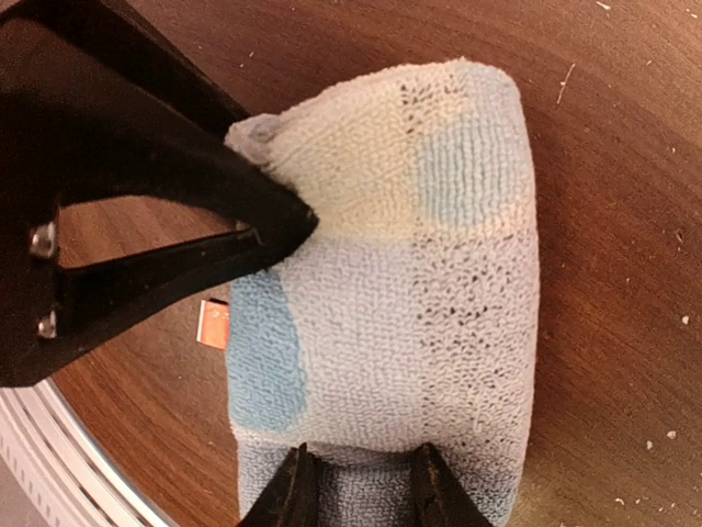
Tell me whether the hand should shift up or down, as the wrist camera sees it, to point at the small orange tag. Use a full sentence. For the fingers to point right at the small orange tag, the wrist-cam view says move up.
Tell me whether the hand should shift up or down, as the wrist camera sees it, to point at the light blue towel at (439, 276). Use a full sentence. For the fingers to point right at the light blue towel, the wrist-cam view says move up.
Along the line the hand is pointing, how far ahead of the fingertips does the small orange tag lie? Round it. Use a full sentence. The along-axis distance from the fingertips to the small orange tag works out to 0.04 m.
